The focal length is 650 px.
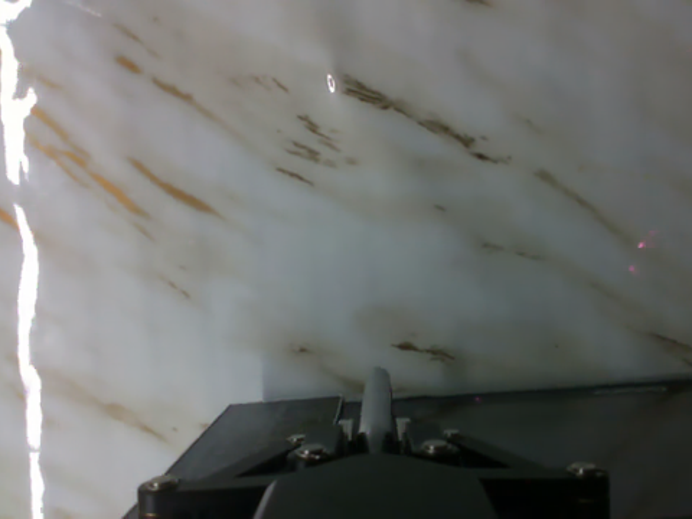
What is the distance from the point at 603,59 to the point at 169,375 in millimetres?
381

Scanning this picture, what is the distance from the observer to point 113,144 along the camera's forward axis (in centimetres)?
47.4

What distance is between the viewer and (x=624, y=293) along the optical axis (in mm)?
455

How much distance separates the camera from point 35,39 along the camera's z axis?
474 mm

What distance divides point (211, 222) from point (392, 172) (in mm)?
135

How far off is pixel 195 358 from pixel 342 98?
21.3 centimetres

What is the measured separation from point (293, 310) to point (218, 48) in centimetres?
19.3

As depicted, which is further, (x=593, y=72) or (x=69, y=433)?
(x=69, y=433)

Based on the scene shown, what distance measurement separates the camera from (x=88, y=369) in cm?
48.2

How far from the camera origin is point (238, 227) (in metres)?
0.47

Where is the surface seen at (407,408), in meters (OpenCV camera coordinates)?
(0.043, 0.104, 0.455)

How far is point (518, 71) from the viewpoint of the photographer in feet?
1.49

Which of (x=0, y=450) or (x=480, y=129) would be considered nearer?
(x=480, y=129)

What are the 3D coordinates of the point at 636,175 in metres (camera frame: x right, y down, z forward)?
(0.206, -0.060, 0.451)

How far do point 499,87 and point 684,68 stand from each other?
0.13 meters

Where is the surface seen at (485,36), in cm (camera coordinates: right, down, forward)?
(9.8, -15.7, 45.4)

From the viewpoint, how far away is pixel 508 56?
453 mm

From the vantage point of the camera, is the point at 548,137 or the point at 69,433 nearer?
the point at 548,137

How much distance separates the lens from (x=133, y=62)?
47.0cm

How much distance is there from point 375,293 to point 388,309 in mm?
15

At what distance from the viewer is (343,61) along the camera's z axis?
1.510ft
